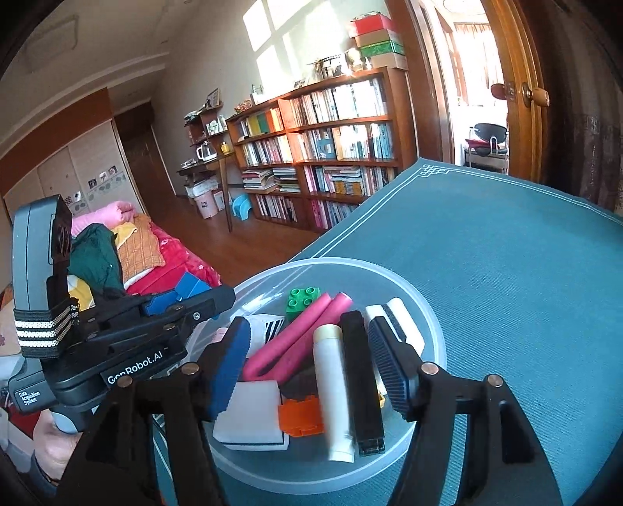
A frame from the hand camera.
### Report the depth value at pixel <433, 205>. [inches]
14.1 inches

### Could you tell me how far apart pixel <307, 179> and pixel <315, 192> really are in inches?
4.6 inches

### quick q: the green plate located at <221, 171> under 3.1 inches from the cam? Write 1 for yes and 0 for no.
not in frame

### Are the camera and the white tube separated by more than 3 inches? Write 1 for yes and 0 for no.
1

### Checking: how far is the bowl located at <436, 323> from my camera right now in inches?
6.3 inches

